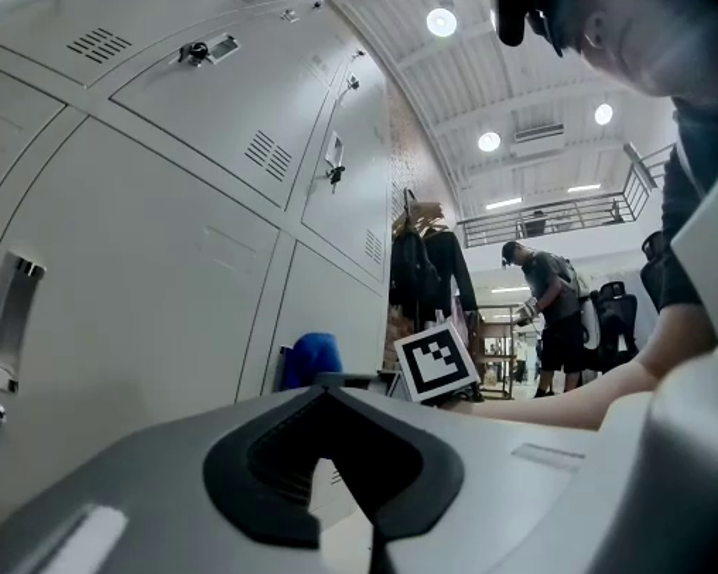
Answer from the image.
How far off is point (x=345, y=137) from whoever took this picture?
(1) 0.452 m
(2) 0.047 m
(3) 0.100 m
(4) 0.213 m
(1)
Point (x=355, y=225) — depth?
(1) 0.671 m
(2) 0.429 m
(2)
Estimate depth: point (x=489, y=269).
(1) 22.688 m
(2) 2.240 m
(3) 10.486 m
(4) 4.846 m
(4)
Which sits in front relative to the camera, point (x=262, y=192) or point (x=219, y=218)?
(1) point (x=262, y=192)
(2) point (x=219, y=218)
(2)
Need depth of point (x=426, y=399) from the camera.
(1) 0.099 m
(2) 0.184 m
(2)
